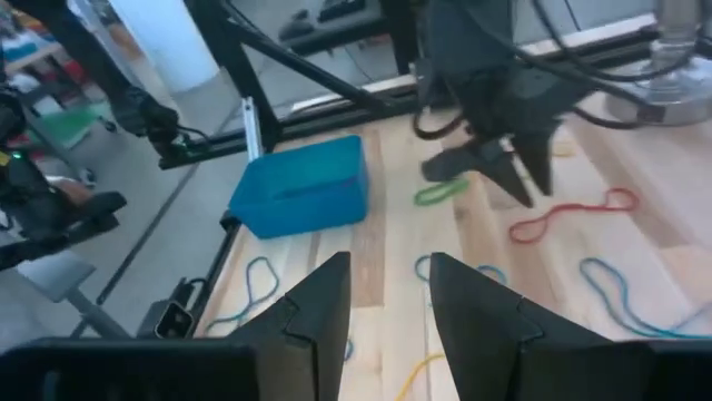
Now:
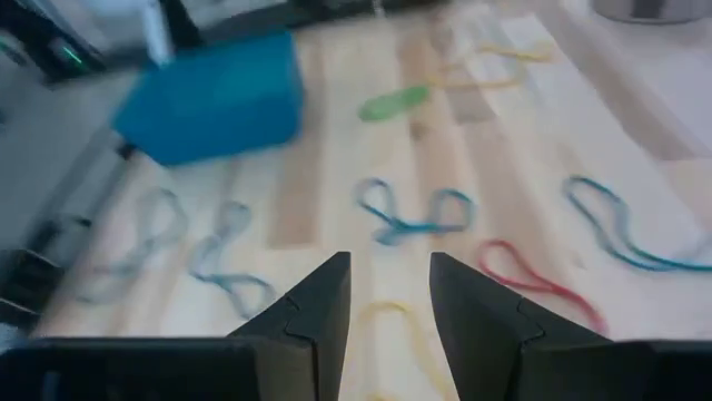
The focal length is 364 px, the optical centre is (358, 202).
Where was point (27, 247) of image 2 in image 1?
[174, 301]
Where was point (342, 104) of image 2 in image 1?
[399, 190]
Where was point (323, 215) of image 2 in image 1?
[386, 283]
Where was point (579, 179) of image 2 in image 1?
[592, 260]
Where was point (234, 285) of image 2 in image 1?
hidden
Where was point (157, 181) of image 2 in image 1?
[257, 251]
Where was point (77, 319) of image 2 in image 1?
hidden
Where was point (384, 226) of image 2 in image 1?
hidden
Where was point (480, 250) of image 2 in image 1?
hidden
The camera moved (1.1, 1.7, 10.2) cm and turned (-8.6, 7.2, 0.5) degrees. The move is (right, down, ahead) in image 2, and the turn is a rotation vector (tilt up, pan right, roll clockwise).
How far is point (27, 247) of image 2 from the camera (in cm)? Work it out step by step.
Same point in image 1: (174, 301)
Lens distortion: small
Without the rotation = (174, 301) rotated by (8.6, -7.2, -0.5) degrees = (120, 251)
Shift in x = 120 − 27 = 93 px
Pixels from centre = 120 − 358 = -238 px
Depth = (focal length × move right − pixels from centre × move ahead) ÷ shift = (364 × 1.1 − (-238) × 10.2) ÷ 93 = (400.4 − (-2427.6)) ÷ 93 = 2828 ÷ 93 = 30.4 cm
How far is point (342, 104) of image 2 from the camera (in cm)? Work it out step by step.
Same point in image 1: (399, 190)
Lens distortion: small
Without the rotation = (399, 190) rotated by (8.6, -7.2, -0.5) degrees = (353, 135)
Shift in y = 135 − 104 = 31 px
Pixels from centre = 135 − 202 = -67 px
Depth = (focal length × move down − pixels from centre × move ahead) ÷ shift = (364 × 1.7 − (-67) × 10.2) ÷ 31 = (618.8 − (-683.4)) ÷ 31 = 1302.2 ÷ 31 = 42.0 cm
